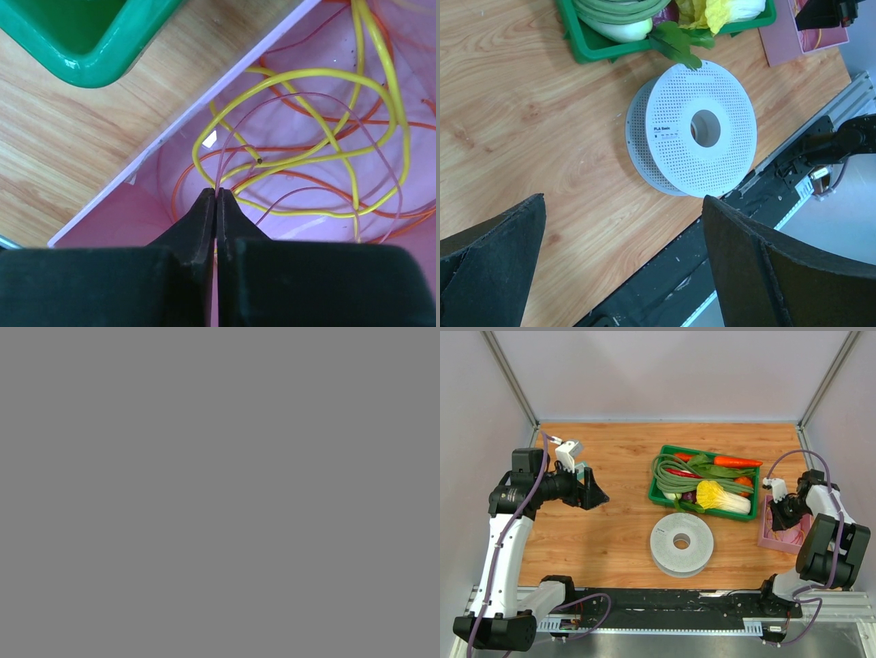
To reach the spool @ 679,153, the hand has to go right.
For the fingertips to be even with the spool @ 679,153, the arm must advance 18.7 cm.
